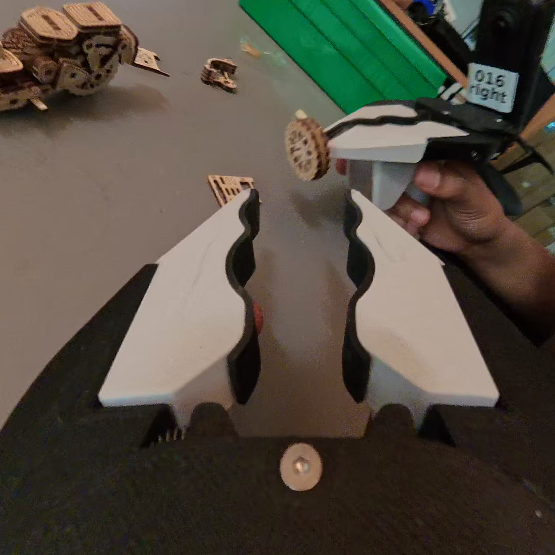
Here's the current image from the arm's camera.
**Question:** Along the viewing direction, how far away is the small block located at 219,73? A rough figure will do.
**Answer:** 0.30 meters from the camera.

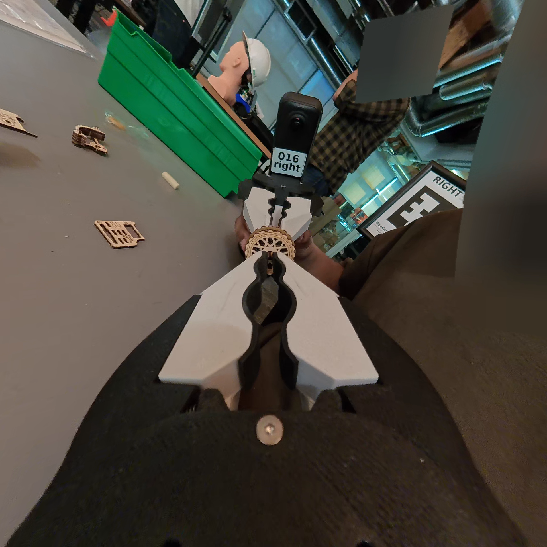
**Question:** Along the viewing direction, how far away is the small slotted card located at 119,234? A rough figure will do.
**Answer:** 0.20 meters from the camera.

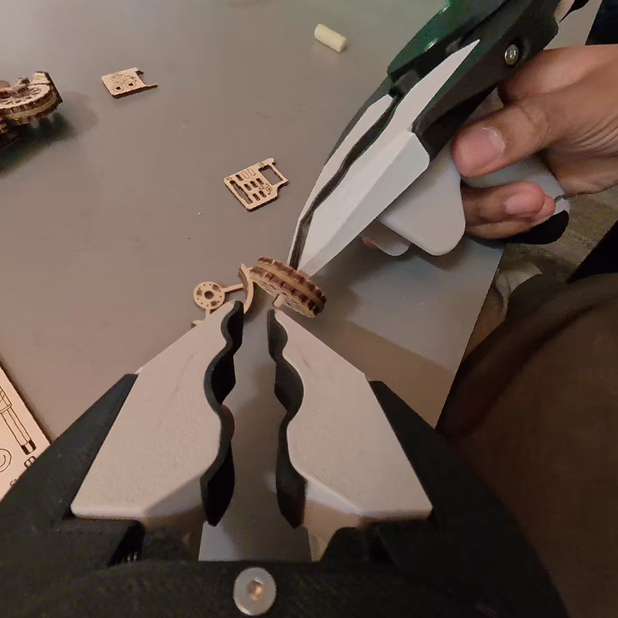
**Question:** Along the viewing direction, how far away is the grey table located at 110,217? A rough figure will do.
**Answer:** 0.20 meters from the camera.

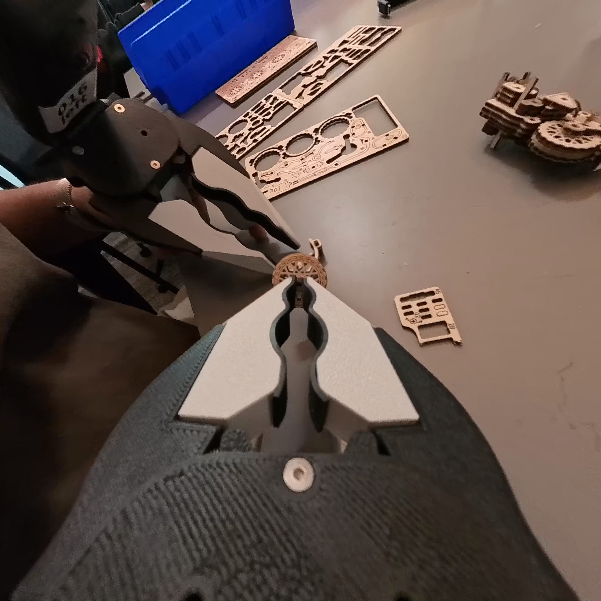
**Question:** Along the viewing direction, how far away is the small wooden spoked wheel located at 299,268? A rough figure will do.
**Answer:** 0.16 meters from the camera.

